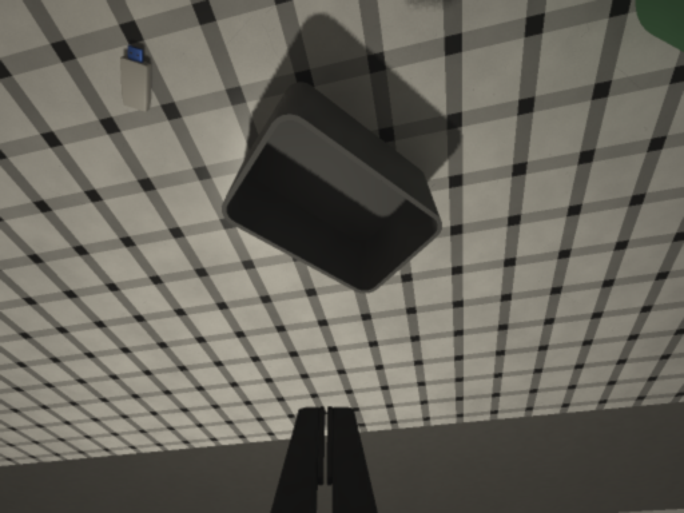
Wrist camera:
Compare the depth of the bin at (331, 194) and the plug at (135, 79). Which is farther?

The bin is the farther one.

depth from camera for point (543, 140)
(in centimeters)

24.0 centimeters, roughly.

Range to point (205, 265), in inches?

Estimated at 12.3 inches.

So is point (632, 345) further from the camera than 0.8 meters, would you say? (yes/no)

No.

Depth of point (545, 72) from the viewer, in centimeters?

Point (545, 72) sits about 21.4 centimeters away.

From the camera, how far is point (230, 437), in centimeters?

Somewhere near 52.2 centimeters.

